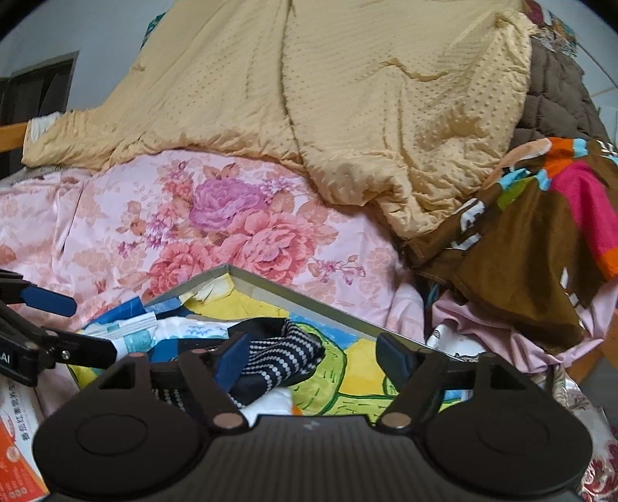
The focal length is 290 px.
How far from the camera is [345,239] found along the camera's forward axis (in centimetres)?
47.6

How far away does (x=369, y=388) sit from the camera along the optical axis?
26.5 cm

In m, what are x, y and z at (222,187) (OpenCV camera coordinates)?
(-0.159, -0.144, 0.479)

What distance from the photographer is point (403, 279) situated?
1.514 feet

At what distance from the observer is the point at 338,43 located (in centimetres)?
62.6

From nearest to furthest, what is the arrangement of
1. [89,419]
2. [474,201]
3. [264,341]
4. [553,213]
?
[89,419]
[264,341]
[553,213]
[474,201]

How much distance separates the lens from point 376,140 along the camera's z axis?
23.95 inches

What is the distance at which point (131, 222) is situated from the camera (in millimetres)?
406

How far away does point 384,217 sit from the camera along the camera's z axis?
495 millimetres

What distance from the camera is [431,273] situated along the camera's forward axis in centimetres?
40.2

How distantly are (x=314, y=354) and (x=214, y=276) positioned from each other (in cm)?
24.1

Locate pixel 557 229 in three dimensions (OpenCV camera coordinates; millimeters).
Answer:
(291, -46, 245)

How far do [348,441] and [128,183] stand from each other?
56.0cm

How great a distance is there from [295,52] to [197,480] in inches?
32.81

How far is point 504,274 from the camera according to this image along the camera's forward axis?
28.7cm

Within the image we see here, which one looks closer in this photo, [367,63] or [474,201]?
[474,201]

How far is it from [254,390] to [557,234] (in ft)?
1.156

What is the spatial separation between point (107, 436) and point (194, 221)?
1.444ft

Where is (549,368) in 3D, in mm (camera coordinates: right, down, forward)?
(271, 114, 227)

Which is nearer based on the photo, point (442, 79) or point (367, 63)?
point (442, 79)

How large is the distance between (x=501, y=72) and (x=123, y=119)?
3.025 ft

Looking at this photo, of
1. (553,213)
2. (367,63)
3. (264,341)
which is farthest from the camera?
(367,63)

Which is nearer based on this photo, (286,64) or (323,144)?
(323,144)
